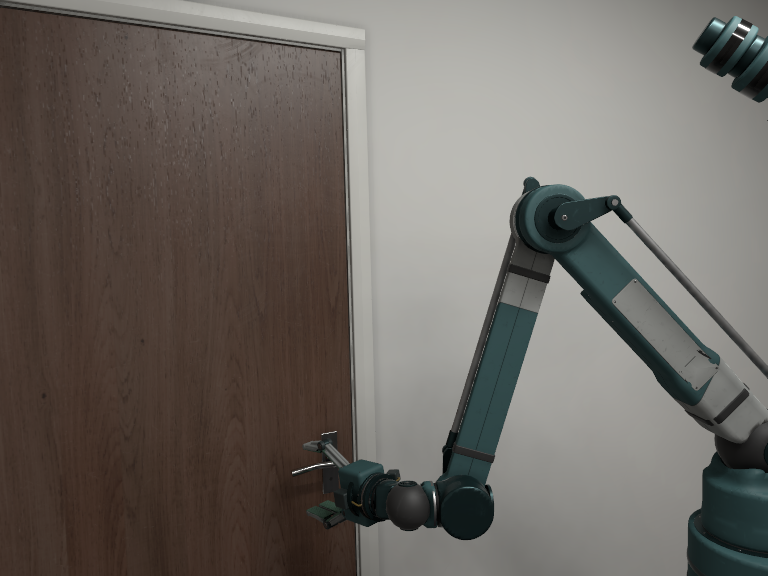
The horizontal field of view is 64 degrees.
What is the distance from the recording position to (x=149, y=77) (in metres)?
1.276

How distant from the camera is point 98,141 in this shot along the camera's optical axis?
123.7cm

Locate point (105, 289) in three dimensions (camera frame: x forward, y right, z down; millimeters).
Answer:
(1257, -566, 3)

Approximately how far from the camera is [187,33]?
1307 mm

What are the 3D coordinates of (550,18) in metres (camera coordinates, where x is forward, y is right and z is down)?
(1.773, 0.478, -0.773)

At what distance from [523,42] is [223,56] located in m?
0.855

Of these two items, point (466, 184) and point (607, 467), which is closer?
point (466, 184)

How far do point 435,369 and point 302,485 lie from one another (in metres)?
0.450

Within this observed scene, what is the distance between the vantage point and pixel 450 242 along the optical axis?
5.406 feet

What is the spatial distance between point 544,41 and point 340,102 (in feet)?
2.244

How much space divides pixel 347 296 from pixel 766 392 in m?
1.811

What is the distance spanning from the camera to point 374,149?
1.528m

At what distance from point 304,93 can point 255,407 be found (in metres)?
0.734

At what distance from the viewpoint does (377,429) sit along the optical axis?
5.150 ft

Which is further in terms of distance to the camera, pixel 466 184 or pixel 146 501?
pixel 466 184

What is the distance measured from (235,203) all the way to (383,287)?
0.421 meters

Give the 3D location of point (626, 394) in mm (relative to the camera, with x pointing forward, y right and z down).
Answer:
(1999, 784, 344)

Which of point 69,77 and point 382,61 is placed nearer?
point 69,77

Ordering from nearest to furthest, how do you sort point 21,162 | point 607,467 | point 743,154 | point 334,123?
point 21,162 → point 334,123 → point 607,467 → point 743,154

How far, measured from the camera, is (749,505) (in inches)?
44.14

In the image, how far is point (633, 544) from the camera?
2.050m

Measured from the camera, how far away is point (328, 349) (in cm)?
149.5

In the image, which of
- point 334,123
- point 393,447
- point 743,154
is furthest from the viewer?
point 743,154
